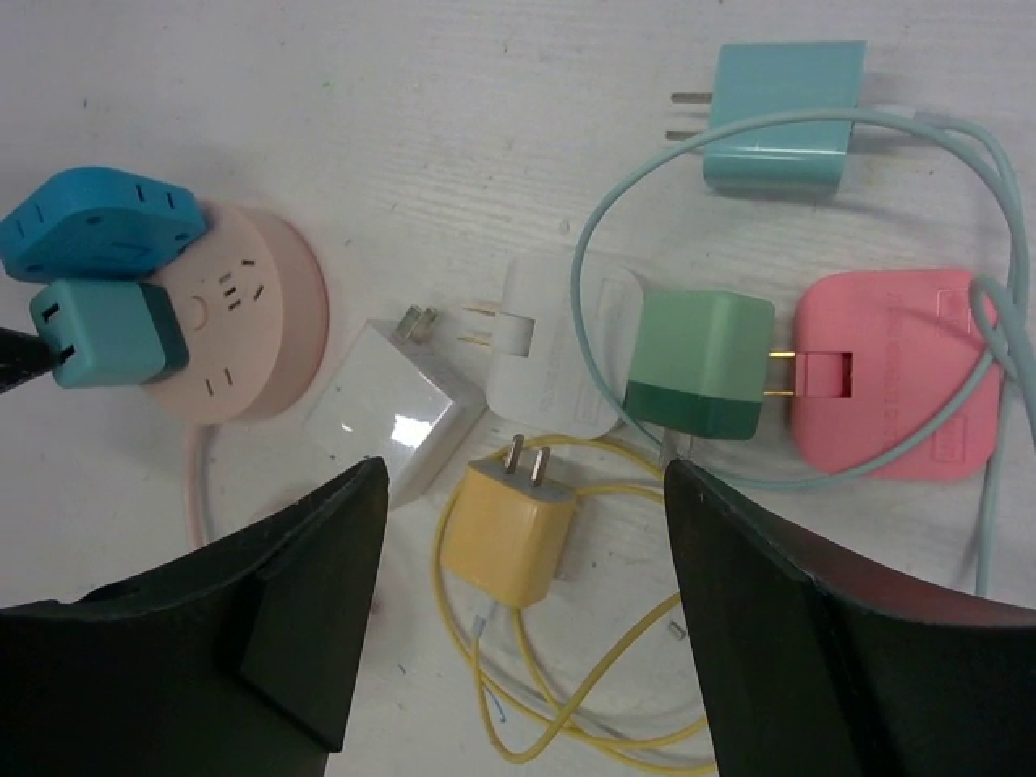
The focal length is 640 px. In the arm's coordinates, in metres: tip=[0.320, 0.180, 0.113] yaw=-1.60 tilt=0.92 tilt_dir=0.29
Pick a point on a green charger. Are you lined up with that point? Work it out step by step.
Green charger: pixel (696, 384)
Where the gripper would land, going straight down: (628, 440)
Gap right in the picture ≈ 0.030 m
Gap up in the picture ≈ 0.021 m
Picture right, in the arm's axes = (cos(yaw), sin(yaw)) = (cos(-1.60), sin(-1.60)) = (-0.029, -1.000)
Picture up, in the arm's axes = (-sin(yaw), cos(yaw)) = (1.000, -0.029)
Move = gap right × picture right + gap up × picture up = 0.030 × (-0.029, -1.000) + 0.021 × (1.000, -0.029) = (0.020, -0.031) m
New position = tip + move = (0.320, 0.180) + (0.020, -0.031) = (0.340, 0.149) m
Distance to move = √(0.020² + (-0.031)²) = 0.037 m
Lined up (within 0.02 m)? 0.037 ≥ 0.02, so no
